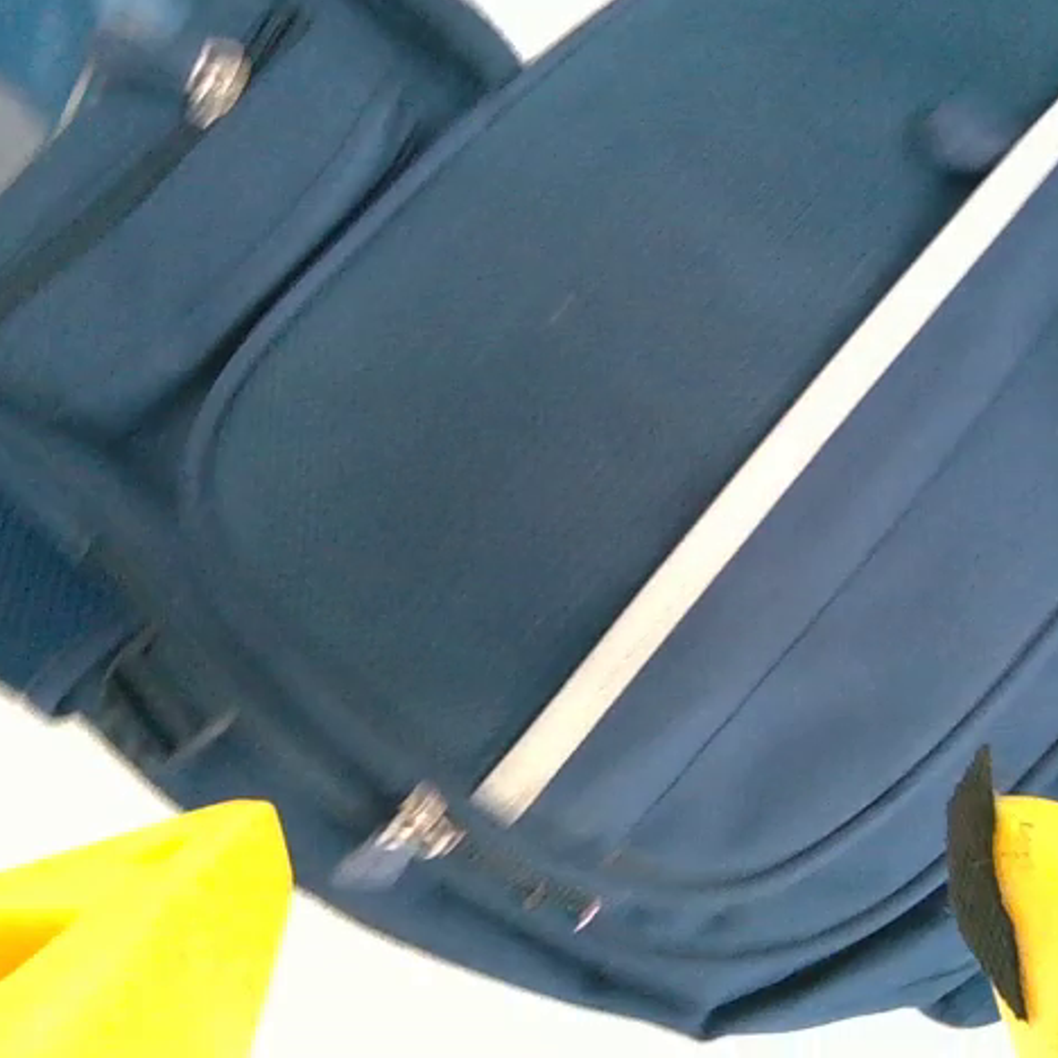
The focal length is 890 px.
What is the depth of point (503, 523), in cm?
18.4
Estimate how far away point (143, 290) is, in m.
0.198
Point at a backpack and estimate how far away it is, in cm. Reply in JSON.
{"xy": [575, 471], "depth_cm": 18.6}
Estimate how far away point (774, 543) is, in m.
0.182
